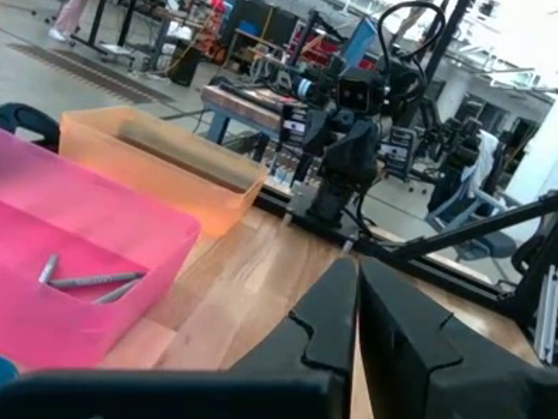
[request] Find the distance between the spot at pixel x=55, y=133 and the camera. Report lengths in m. No need to be exact.
[reply] 0.64 m.
[request] Compare the spot at pixel x=26, y=320 with the spot at pixel x=64, y=92: which one is closer to the camera?
[reply] The spot at pixel x=26, y=320.
[request] Report the depth value at the spot at pixel x=102, y=7. Report lengths in m. No need to be exact.
[reply] 4.84 m.
[request] how far is the spot at pixel x=258, y=120 from the spot at pixel x=361, y=234 in real life
Report lengths in m. No need to be exact.
[reply] 1.20 m.
[request] So how far is the spot at pixel x=55, y=133 from the spot at pixel x=26, y=320 in m? No need to be exact.
[reply] 0.40 m.
[request] Along the optical axis, what's the offset from the spot at pixel x=361, y=234 to the spot at pixel x=258, y=120 in m? No need to be exact.
[reply] 1.10 m.
[request] Range to the spot at pixel x=10, y=272 in m? No need to be exact.
[reply] 0.29 m.
